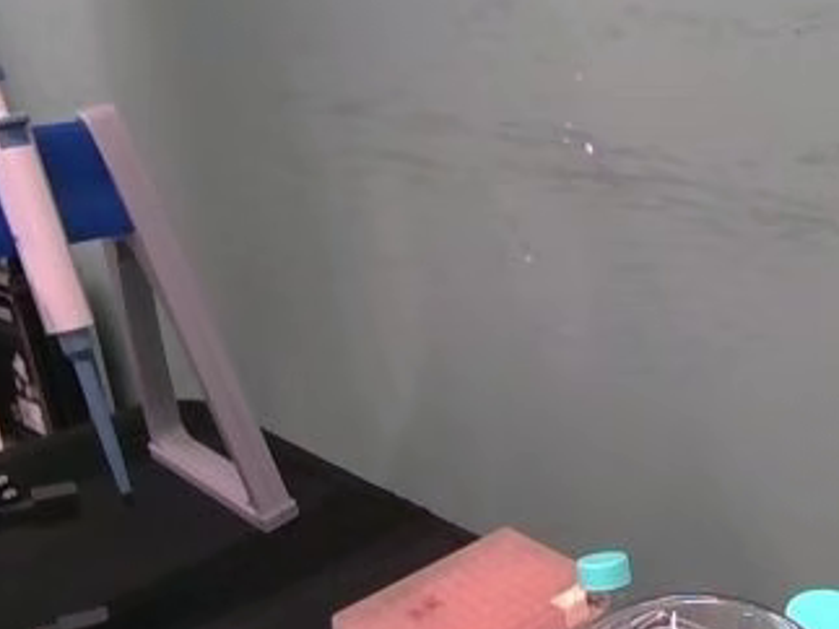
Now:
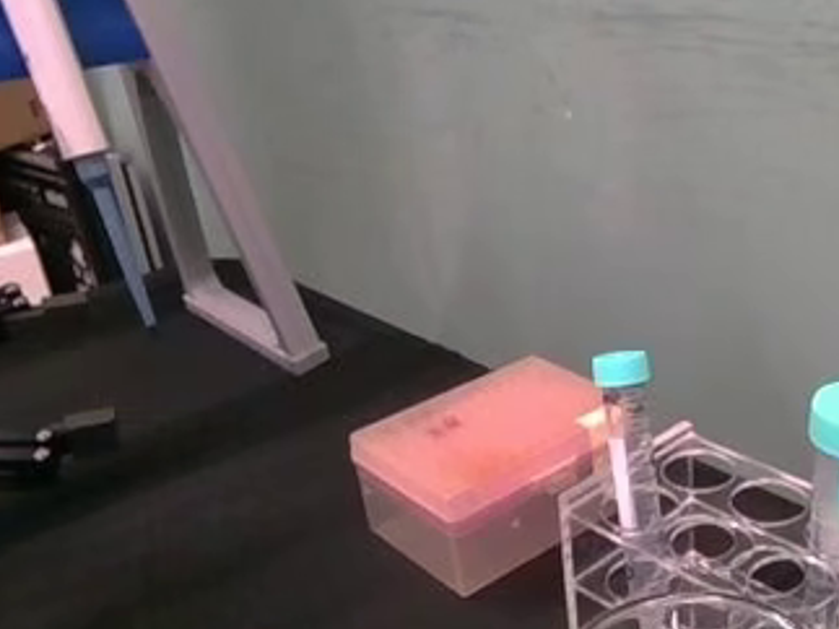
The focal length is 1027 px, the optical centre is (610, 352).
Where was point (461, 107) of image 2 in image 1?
[422, 246]
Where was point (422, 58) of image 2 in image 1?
[384, 197]
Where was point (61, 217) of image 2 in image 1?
[5, 330]
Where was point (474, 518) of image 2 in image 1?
out of view
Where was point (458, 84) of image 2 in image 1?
[420, 224]
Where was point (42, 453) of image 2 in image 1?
out of view
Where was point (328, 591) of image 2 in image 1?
out of view
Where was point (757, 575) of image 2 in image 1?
out of view
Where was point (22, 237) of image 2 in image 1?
out of view
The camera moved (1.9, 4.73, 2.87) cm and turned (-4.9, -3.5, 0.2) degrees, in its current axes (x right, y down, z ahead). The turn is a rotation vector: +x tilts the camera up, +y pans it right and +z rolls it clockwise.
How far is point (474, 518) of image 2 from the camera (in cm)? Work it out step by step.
Same point in image 1: out of view, so can't triangulate
Depth by eye ~ 44.3 cm
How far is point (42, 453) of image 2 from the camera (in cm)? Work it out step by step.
Same point in image 1: out of view, so can't triangulate
Depth by eye ~ 39.6 cm
